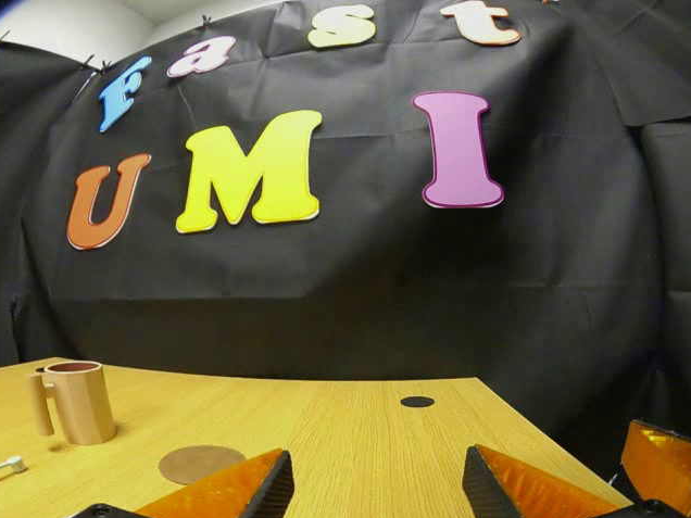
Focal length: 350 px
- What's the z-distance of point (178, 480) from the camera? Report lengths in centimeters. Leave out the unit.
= 23.1
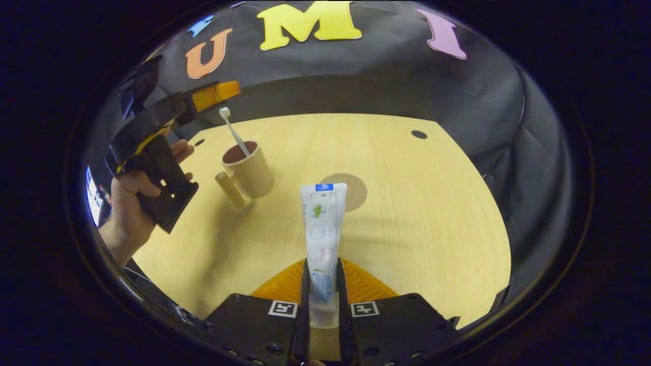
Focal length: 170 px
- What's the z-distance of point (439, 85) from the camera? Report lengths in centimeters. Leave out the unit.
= 36.0
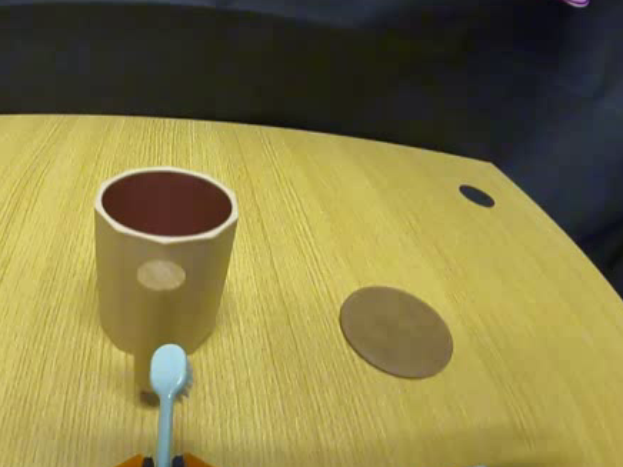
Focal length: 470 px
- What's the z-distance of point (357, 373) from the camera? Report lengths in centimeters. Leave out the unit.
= 28.5
